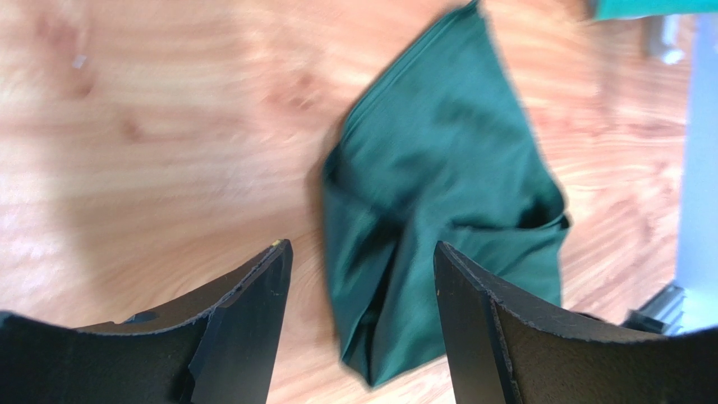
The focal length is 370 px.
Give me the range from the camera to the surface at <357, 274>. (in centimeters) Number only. 20.2
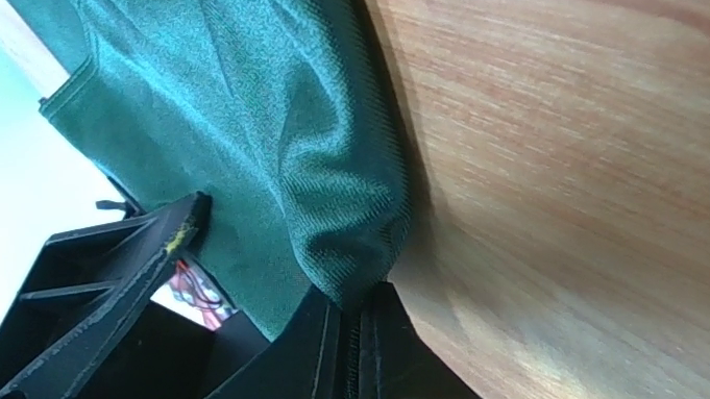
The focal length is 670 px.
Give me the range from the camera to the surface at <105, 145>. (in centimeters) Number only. 22.3
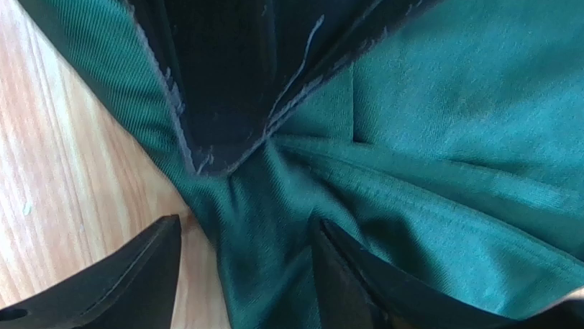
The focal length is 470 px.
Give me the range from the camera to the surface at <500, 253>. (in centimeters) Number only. 19.2
